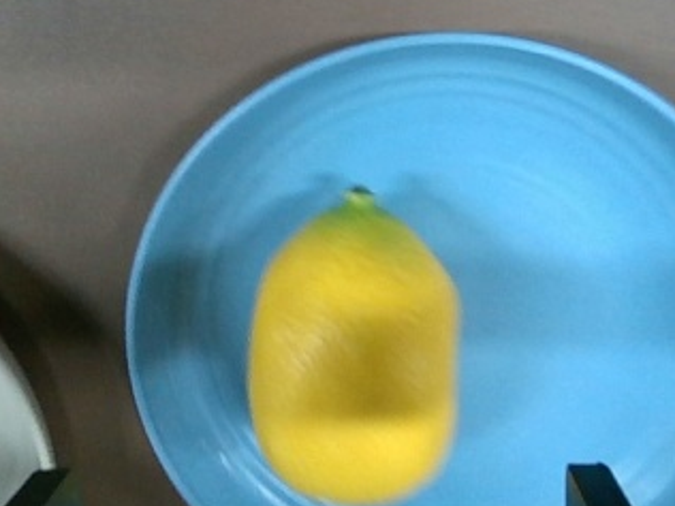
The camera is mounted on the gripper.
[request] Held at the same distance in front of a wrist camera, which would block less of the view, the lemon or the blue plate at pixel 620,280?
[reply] the lemon
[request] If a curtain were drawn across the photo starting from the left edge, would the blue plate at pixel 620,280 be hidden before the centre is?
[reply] no
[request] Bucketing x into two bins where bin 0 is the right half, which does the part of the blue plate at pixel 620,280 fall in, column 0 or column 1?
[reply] column 0
